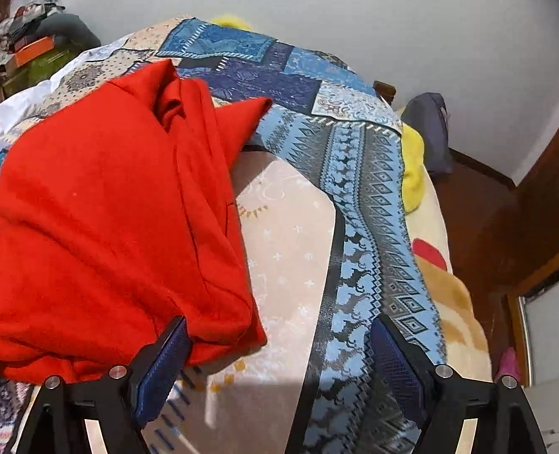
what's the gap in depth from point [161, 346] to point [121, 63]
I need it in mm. ~343 millimeters.
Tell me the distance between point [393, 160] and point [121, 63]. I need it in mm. ~604 millimeters.
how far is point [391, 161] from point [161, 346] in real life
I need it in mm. ~279 millimeters.
